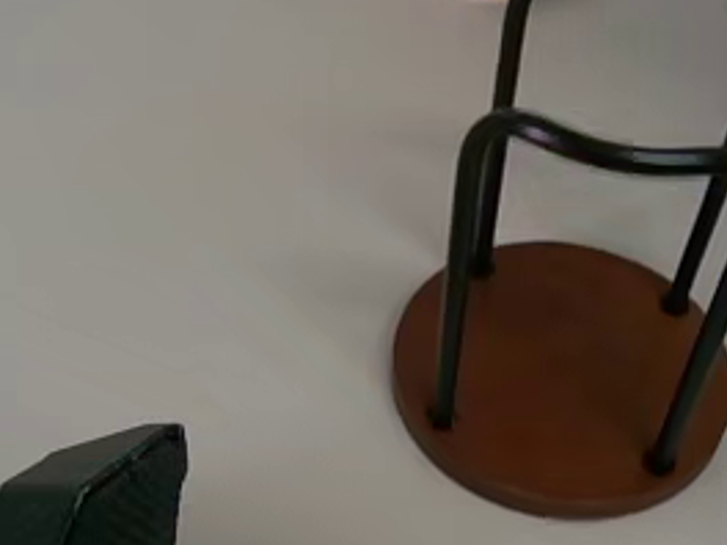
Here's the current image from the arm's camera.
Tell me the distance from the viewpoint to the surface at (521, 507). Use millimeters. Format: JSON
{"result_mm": 297}
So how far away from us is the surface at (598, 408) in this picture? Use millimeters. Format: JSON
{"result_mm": 310}
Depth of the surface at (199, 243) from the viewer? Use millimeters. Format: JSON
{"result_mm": 373}
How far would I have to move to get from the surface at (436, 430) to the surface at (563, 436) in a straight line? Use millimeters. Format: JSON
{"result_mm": 36}
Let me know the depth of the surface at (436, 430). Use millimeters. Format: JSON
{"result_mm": 304}
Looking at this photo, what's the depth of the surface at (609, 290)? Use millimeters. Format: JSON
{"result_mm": 343}
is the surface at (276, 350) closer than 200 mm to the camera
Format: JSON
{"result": false}
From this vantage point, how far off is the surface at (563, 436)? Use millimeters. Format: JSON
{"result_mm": 303}
